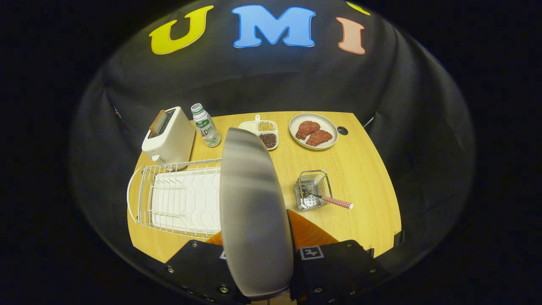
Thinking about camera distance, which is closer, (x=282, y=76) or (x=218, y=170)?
(x=218, y=170)

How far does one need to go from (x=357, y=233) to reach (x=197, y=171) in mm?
578

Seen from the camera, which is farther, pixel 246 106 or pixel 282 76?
pixel 246 106

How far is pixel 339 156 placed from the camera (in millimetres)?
492

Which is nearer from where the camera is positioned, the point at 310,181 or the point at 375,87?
the point at 310,181

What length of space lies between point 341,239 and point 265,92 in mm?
750

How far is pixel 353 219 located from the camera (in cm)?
34.8

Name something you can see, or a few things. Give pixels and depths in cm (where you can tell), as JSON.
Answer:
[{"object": "small bottle", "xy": [205, 125], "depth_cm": 39.6}, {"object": "wooden table", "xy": [364, 178], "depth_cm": 43.4}, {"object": "white wire dish rack", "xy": [178, 201]}, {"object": "grey plate", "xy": [252, 212]}, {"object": "white toaster", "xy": [169, 134], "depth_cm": 32.9}, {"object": "spoon", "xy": [328, 199], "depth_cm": 27.8}]

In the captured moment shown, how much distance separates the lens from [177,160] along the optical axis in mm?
380

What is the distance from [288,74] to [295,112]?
0.22 m

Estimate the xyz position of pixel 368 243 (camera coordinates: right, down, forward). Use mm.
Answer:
(307, 322, 285)

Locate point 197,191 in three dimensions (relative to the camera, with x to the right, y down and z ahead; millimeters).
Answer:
(-249, 122, 384)

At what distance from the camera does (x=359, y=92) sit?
2.066 feet

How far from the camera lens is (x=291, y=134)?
0.52 metres

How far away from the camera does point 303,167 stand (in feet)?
1.51

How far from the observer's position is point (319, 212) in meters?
0.37

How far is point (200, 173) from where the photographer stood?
1.380 ft

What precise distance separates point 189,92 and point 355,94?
90.3cm
